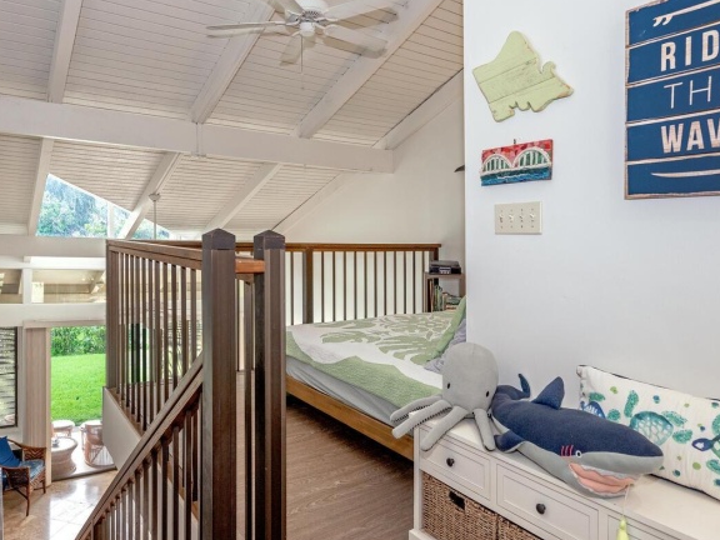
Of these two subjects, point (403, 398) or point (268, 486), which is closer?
point (268, 486)

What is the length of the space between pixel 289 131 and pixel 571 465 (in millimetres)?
5381

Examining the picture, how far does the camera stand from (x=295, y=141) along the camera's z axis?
5861mm

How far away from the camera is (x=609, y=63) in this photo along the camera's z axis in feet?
5.24

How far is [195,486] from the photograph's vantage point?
202cm

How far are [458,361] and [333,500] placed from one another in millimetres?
967

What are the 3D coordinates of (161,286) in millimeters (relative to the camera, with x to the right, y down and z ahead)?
(-943, 82, 2379)

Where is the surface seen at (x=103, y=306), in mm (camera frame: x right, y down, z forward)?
(-3788, 546, 7310)

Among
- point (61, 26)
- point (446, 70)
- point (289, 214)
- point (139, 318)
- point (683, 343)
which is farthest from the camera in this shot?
point (289, 214)

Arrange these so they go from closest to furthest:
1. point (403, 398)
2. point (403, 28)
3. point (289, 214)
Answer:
point (403, 398) < point (403, 28) < point (289, 214)

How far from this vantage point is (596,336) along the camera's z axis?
164 centimetres

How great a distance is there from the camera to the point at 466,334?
2116 mm

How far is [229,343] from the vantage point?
1390 millimetres

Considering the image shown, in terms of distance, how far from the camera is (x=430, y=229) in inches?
235

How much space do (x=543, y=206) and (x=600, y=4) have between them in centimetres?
61

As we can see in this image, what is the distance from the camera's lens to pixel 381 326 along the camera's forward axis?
366cm

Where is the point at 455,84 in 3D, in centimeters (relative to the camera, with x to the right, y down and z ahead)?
(101, -199, 570)

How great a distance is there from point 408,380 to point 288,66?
3716 millimetres

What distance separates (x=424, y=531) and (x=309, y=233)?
650 centimetres

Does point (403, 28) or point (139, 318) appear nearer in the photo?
point (139, 318)

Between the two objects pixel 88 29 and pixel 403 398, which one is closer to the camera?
pixel 403 398

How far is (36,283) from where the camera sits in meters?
7.26

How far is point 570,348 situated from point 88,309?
7240 millimetres
